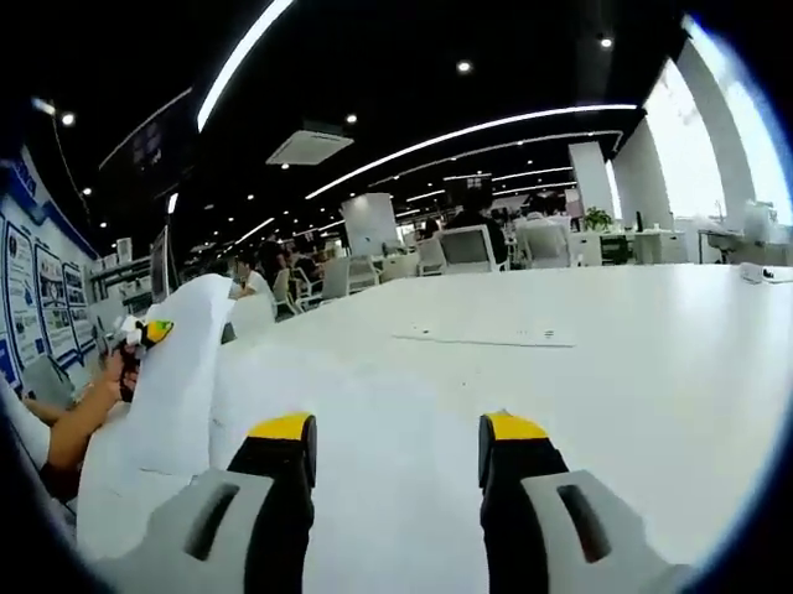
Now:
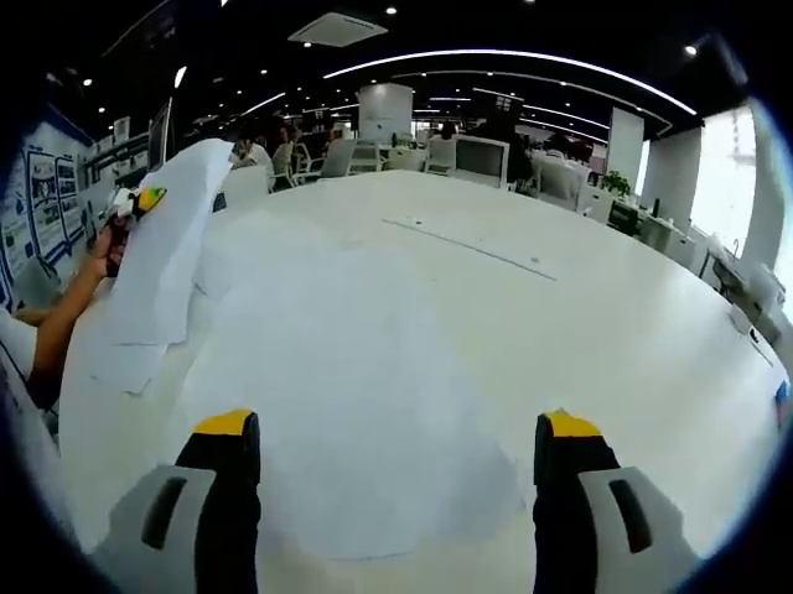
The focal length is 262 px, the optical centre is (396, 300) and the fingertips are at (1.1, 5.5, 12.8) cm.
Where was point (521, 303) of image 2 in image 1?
[546, 384]
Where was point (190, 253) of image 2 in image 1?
[204, 384]
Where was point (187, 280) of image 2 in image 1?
[205, 411]
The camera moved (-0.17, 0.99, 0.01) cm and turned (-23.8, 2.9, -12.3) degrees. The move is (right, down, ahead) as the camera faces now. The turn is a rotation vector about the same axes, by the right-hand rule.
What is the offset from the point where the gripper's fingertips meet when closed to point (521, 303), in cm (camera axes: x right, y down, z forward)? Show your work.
Match in image 1: (546, 384)
Lens distortion: too large to triangulate
Depth ~ 24.4 cm
Right of the camera ~ 12.6 cm
Down from the camera ~ 0.3 cm
From the fingertips = (right, down, depth) - fingertips = (12.6, 0.3, 24.4) - (1.1, 5.5, 12.8) = (11.5, -5.2, 11.6) cm
Between the fingers? no
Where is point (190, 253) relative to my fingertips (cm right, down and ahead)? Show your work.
Match in image 1: (204, 384)
Lens distortion: too large to triangulate
Depth ~ 20.0 cm
Right of the camera ~ -20.9 cm
Down from the camera ~ -4.8 cm
From the fingertips = (right, down, depth) - fingertips = (-20.9, -4.8, 20.0) - (1.1, 5.5, 12.8) = (-22.0, -10.3, 7.2) cm
Between the fingers? no
